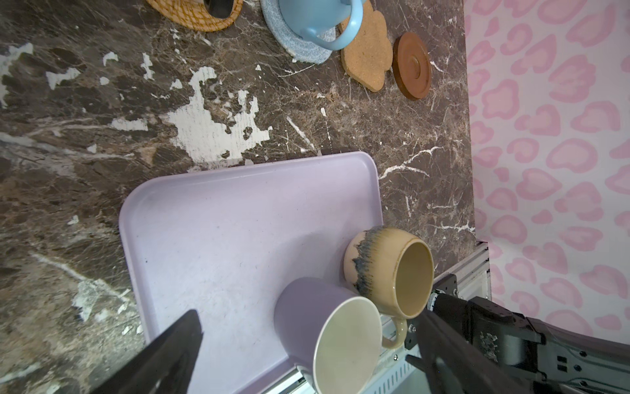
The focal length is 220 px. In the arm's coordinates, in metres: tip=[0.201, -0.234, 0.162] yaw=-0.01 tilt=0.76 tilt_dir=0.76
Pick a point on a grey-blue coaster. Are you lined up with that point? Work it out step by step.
Grey-blue coaster: at (307, 52)
Where the gripper would land if lowered vertically: (217, 256)
Gap right in the image ≈ 0.102 m
Gap up in the image ≈ 0.225 m
Image right, in the arm's axes = (cos(yaw), sin(yaw)) = (cos(-0.01), sin(-0.01)) = (1.000, -0.010)
Image up, in the arm's axes = (-sin(yaw), cos(yaw)) = (0.010, 1.000)
Move = gap right × image right + gap up × image up = 0.102 × (1.000, -0.010) + 0.225 × (0.010, 1.000) = (0.104, 0.224) m
Goal = tip + move = (0.201, -0.234) + (0.104, 0.224) = (0.305, -0.010) m
Length of the move = √(0.104² + 0.224²) = 0.247 m
Lined up (within 0.02 m)? 0.247 ≥ 0.02, so no
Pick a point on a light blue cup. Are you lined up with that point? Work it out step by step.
Light blue cup: at (311, 17)
Where the gripper would land if lowered vertically: (217, 256)
Gap right in the image ≈ 0.079 m
Gap up in the image ≈ 0.230 m
Image right, in the arm's axes = (cos(yaw), sin(yaw)) = (cos(-0.01), sin(-0.01)) = (1.000, -0.010)
Image up, in the arm's axes = (-sin(yaw), cos(yaw)) = (0.010, 1.000)
Move = gap right × image right + gap up × image up = 0.079 × (1.000, -0.010) + 0.230 × (0.010, 1.000) = (0.081, 0.229) m
Goal = tip + move = (0.201, -0.234) + (0.081, 0.229) = (0.282, -0.005) m
Length of the move = √(0.081² + 0.229²) = 0.243 m
Lined up (within 0.02 m)? 0.243 ≥ 0.02, so no
